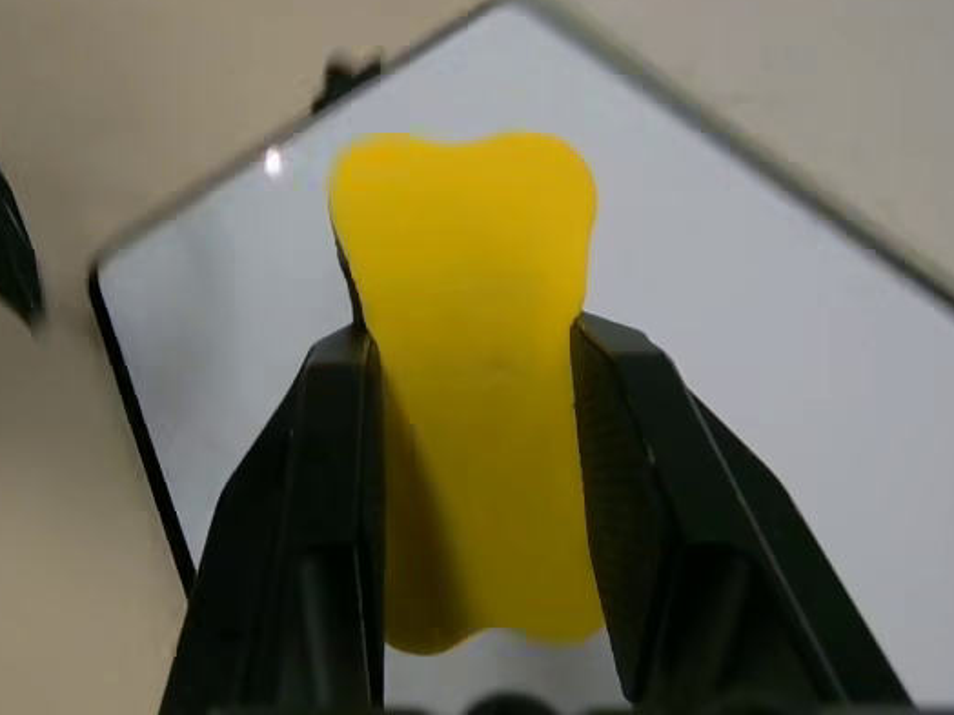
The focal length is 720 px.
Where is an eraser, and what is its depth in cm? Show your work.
Pixel: (466, 370)
Opposite edges: (459, 143), (497, 627)
Span in the image = √((497 - 459)² + (627 - 143)²) = 485 px
Actual span ≈ 6.5 cm
Distance = focal length · actual span / span in the image = 720 · 6.5 / 485 = 9.6 cm
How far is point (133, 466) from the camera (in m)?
0.213
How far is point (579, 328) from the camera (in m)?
0.095
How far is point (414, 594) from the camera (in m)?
0.091
